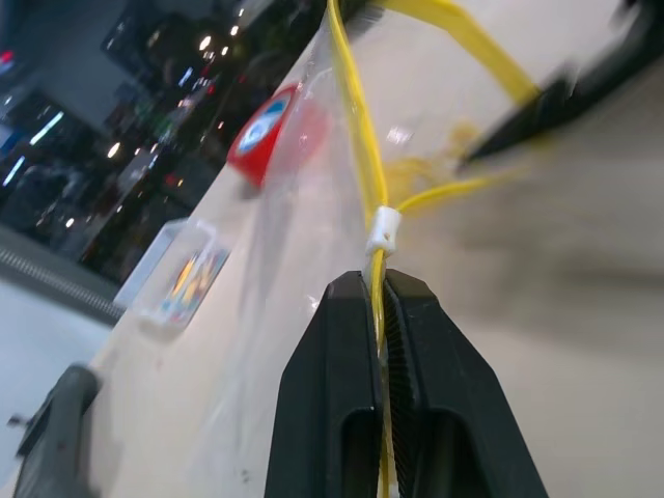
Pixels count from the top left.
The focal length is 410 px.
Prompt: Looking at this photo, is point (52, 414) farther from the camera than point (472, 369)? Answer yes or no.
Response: yes

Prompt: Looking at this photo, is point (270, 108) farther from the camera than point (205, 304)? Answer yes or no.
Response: yes

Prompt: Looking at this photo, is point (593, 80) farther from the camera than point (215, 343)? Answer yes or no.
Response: no

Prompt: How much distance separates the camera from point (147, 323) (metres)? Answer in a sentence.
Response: The distance from the camera to point (147, 323) is 0.438 m.

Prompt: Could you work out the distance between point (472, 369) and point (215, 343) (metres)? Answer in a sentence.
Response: The segment joining point (472, 369) and point (215, 343) has a length of 0.271 m.

